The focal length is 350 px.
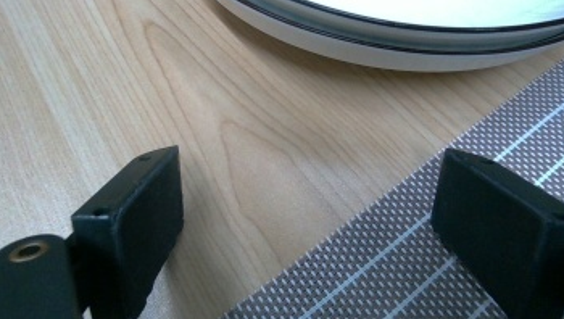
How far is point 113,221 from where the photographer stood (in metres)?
0.060

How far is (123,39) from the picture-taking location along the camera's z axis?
136 millimetres

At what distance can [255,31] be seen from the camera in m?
0.139

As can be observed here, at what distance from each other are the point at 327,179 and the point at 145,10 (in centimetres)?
10.5

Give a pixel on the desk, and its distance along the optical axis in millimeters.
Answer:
(31, 50), 132 millimeters

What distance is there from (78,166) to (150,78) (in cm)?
4.0

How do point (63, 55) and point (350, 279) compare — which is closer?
point (350, 279)

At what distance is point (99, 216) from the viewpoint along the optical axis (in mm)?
60

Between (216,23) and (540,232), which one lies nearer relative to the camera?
(540,232)

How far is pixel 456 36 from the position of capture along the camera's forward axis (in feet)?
0.286

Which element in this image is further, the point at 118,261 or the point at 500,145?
the point at 500,145

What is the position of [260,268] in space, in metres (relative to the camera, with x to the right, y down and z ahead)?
(-0.006, 0.030, 0.097)

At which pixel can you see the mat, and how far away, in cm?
(384, 292), 9.5 cm

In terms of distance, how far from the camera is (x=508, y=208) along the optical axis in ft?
0.220

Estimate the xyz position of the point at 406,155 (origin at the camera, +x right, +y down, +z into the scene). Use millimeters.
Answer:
(41, -1, 115)

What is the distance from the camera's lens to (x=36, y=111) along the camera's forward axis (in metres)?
0.119

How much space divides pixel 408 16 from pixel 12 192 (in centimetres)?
14.3

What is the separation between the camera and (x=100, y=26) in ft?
0.455

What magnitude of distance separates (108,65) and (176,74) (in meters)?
0.027
